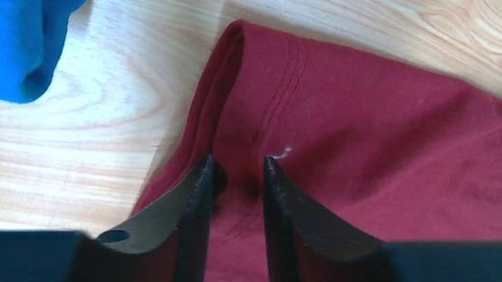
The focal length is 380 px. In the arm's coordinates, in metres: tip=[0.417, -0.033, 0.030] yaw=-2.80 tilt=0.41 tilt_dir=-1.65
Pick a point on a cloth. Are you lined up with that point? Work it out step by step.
Cloth: pixel (413, 154)
Spot straight below the gripper: (232, 147)
Error right in the picture ≈ 0.083 m
Error up in the picture ≈ -0.008 m
Picture right, in the arm's axes = (cos(yaw), sin(yaw)) = (cos(-2.80), sin(-2.80)) = (-0.942, -0.335)
Picture up, in the arm's axes = (-sin(yaw), cos(yaw)) = (0.335, -0.942)
Move = error right * picture right + error up * picture up = 0.083 * (-0.942, -0.335) + (-0.008) * (0.335, -0.942) = (-0.081, -0.020) m
Goal = tip + move = (0.417, -0.033) + (-0.081, -0.020) = (0.336, -0.053) m
Distance to move = sqrt((-0.081)^2 + (-0.020)^2) = 0.083 m
Lined up (within 0.02 m)? 0.083 >= 0.02, so no
